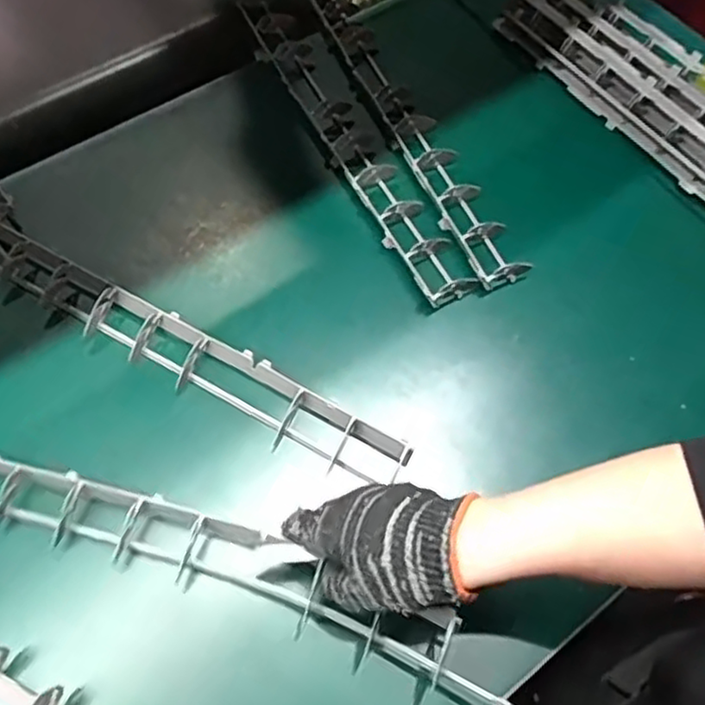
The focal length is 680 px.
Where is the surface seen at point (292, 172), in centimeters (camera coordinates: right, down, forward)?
(-6.0, -18.2, 67.2)

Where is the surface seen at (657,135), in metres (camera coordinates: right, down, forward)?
(0.296, -0.211, 0.661)

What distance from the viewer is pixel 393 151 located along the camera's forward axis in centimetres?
66.8

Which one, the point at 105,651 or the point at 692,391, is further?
the point at 692,391

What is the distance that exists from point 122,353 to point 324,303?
17.6 centimetres

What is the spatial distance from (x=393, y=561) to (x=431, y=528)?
0.030 meters

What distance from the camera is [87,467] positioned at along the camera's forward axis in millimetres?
580

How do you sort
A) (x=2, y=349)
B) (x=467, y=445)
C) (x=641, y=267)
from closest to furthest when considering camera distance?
(x=467, y=445) < (x=641, y=267) < (x=2, y=349)

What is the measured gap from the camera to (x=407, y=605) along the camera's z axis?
0.420 m

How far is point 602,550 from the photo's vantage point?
0.386 meters

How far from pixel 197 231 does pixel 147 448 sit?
0.655 ft

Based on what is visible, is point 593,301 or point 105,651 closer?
point 105,651

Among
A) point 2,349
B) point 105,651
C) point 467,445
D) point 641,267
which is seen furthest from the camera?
point 2,349

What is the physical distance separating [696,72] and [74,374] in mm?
652

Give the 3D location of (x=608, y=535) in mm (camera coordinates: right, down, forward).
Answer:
(138, 98, 385)

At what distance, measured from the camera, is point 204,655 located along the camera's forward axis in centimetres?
49.4

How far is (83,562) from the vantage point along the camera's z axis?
0.516 metres

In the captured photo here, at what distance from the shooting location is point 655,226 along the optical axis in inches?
25.75

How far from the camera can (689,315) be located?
617mm

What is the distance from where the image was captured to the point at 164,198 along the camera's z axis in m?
0.634

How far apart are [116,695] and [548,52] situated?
702 millimetres

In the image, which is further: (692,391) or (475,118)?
(475,118)

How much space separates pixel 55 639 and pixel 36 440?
0.520 feet
